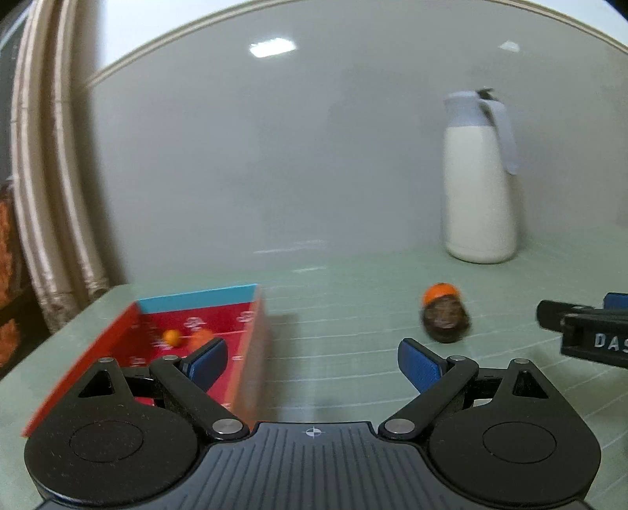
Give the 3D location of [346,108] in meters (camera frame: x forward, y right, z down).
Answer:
(0.452, 0.058, -0.280)

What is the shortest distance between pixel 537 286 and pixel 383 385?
0.858 feet

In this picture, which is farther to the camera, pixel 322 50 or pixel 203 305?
pixel 322 50

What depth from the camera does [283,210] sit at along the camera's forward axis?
0.528 metres

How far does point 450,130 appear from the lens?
14.36 inches

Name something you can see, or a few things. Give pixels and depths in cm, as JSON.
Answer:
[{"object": "orange fruit", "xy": [440, 292], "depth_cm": 27.3}, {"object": "dark brown fruit", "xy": [446, 324], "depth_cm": 24.1}, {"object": "red-lined box", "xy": [236, 298], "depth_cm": 31.1}, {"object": "tall white jug", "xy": [481, 177], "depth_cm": 34.4}]

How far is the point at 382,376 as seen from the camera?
0.752ft

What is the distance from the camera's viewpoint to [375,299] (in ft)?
1.177

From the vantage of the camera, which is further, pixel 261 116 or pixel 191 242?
pixel 191 242

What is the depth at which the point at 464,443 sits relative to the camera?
1.96 inches

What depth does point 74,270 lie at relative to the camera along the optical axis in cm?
53.3

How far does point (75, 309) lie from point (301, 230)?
565mm

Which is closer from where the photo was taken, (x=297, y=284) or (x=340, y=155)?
(x=297, y=284)

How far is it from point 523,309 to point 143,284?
0.674 metres

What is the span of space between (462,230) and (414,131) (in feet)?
0.649

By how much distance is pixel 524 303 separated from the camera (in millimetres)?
276

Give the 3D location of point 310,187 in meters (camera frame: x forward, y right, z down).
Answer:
(0.508, -0.004, -0.148)

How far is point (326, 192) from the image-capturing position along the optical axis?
19.99 inches
